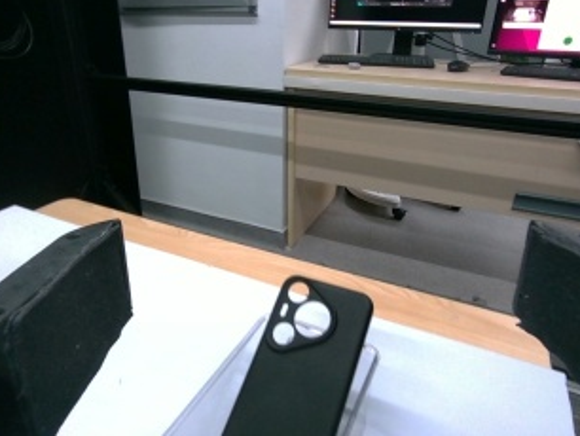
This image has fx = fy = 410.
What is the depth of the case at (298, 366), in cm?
30.5
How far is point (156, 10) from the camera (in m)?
1.601
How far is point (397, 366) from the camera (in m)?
0.388
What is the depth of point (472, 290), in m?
1.527
